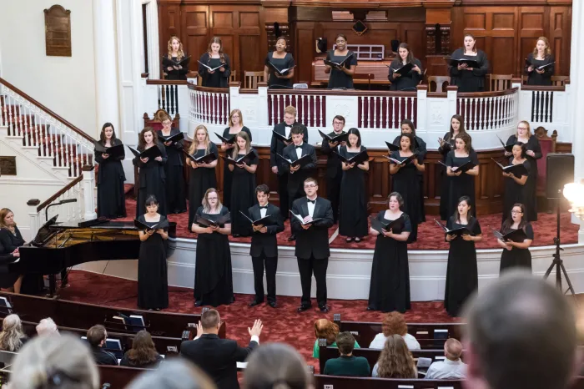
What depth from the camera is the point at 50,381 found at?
1.92 m

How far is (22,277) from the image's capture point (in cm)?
1270

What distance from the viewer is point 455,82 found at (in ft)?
48.6

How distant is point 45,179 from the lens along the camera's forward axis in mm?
15922

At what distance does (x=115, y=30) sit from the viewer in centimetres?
1634

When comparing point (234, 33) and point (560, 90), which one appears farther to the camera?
point (234, 33)

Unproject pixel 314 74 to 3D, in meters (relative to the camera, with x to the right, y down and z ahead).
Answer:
(0.41, -2.15, 17.31)

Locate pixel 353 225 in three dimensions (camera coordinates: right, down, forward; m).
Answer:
(0.84, 0.43, 13.22)

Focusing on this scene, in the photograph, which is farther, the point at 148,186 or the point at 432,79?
the point at 432,79

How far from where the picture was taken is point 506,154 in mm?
13211

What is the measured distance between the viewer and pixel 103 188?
14.2 meters

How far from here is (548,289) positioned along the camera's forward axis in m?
1.76

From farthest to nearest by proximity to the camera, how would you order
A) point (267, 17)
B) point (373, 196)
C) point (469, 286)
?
point (267, 17), point (373, 196), point (469, 286)

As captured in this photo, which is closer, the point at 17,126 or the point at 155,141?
the point at 155,141

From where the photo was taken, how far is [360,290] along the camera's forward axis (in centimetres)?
1280

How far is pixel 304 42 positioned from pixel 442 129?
4.76 metres

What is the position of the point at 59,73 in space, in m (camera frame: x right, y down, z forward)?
(-4.21, -2.20, 17.48)

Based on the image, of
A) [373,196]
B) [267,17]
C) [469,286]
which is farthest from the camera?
[267,17]

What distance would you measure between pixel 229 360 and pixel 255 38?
11787mm

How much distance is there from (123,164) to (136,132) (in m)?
0.63

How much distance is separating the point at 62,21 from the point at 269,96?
4887 mm

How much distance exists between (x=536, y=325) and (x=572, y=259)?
11.9m

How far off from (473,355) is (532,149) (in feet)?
40.3
